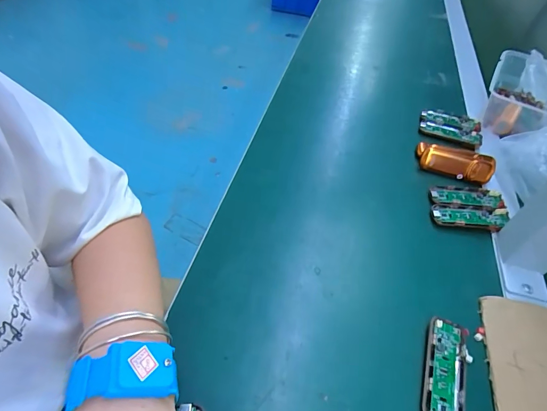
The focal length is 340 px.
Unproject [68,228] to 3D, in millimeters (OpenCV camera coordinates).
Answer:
(-163, 18, 266)

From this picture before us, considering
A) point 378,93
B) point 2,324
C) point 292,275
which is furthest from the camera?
point 378,93

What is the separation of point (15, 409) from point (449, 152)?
0.499m

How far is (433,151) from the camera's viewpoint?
42.7 centimetres

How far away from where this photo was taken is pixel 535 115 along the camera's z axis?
0.490 meters

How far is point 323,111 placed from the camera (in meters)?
0.513

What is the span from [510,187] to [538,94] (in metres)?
0.244

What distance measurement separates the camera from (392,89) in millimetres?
543

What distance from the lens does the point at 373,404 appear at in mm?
255

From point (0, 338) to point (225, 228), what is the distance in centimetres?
20.2

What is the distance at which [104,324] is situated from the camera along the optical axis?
21.6 cm

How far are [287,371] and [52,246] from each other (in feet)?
0.706

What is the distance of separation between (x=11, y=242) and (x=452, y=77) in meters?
0.658

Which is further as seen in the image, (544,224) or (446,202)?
(446,202)

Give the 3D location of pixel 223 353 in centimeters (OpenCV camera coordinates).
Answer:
(-4.1, 12.0, 27.2)

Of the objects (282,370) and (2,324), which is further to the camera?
(282,370)

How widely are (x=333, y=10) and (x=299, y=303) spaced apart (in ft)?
2.267

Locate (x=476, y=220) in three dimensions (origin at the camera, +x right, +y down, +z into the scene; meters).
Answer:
(0.224, 0.017, 0.370)

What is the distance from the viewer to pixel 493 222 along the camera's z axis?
0.368 meters

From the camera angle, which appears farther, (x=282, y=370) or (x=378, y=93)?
(x=378, y=93)

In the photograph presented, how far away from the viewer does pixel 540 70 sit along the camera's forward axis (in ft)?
2.009

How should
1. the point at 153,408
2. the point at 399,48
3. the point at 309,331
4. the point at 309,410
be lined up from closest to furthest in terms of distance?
the point at 153,408
the point at 309,410
the point at 309,331
the point at 399,48

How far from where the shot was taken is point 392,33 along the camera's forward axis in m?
0.670
